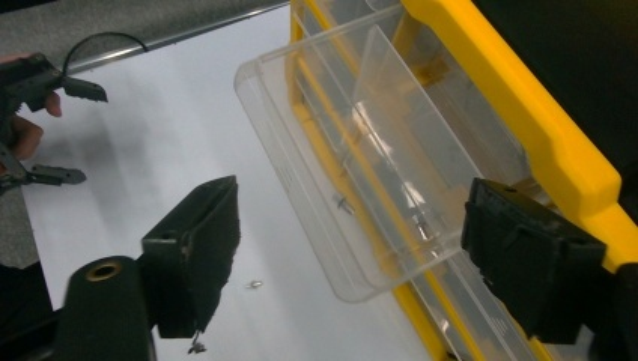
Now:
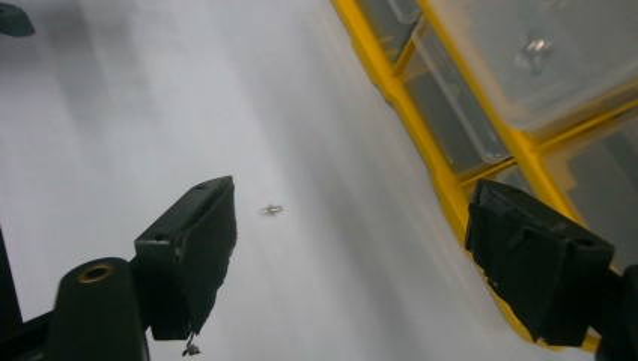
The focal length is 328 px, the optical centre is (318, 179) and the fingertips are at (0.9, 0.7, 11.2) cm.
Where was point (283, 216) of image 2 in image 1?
[263, 288]
